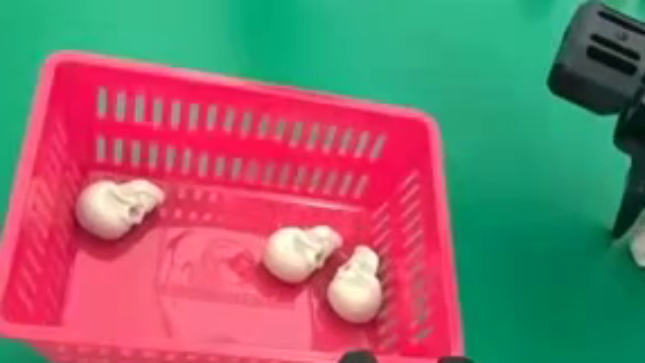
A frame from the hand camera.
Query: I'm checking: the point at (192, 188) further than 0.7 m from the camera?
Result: No
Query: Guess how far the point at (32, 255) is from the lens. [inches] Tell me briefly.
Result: The point at (32, 255) sits 9.6 in from the camera.
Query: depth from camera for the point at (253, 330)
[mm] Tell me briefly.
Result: The point at (253, 330) is at a depth of 289 mm.
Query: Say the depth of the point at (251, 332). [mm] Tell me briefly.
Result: Measured from the camera, the point at (251, 332) is 288 mm away.
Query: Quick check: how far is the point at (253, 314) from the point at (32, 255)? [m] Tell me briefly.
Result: The straight-line distance between the point at (253, 314) and the point at (32, 255) is 0.089 m.
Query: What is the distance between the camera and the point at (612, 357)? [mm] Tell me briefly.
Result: From the lens, the point at (612, 357) is about 330 mm away.
